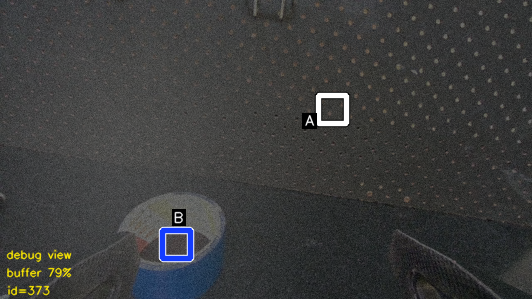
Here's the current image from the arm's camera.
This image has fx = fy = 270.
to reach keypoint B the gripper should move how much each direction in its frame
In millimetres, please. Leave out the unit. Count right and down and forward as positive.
-94, 144, 127

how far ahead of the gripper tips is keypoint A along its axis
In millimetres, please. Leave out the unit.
242

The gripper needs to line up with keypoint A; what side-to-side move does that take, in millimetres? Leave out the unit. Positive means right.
78

